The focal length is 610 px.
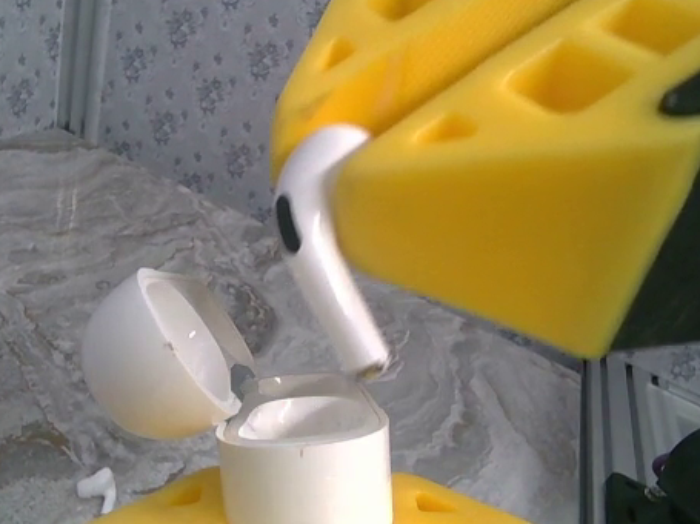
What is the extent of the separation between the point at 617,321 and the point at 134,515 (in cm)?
6.4

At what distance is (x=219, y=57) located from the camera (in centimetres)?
75.0

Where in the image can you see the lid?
(163, 352)

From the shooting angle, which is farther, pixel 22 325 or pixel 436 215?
pixel 22 325

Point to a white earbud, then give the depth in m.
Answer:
[325,255], 0.065 m

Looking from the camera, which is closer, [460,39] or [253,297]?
[460,39]

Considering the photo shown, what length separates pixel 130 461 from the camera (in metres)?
0.38

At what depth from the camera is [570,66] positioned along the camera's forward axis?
0.222ft

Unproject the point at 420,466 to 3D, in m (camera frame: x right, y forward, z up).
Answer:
(0.054, 0.466, -0.158)

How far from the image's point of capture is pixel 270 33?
0.72 meters

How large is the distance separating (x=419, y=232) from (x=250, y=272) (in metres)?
0.56

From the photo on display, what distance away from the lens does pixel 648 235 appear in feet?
0.22

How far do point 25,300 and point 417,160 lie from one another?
491mm

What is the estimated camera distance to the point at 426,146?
0.06 m

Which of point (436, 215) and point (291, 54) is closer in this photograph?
point (436, 215)

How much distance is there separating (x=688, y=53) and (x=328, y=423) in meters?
0.06

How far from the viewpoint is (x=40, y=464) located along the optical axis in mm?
349

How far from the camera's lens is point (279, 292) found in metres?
0.61

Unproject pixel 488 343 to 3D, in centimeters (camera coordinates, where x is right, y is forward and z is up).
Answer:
(14.7, 66.0, -8.8)

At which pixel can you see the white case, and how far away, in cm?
(306, 507), 6.5 cm
